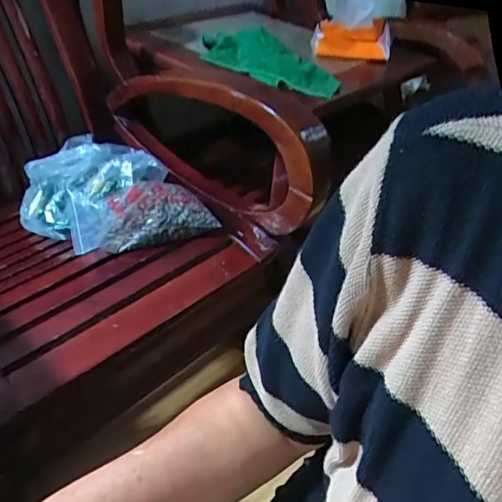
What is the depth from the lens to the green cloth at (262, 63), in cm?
90.9
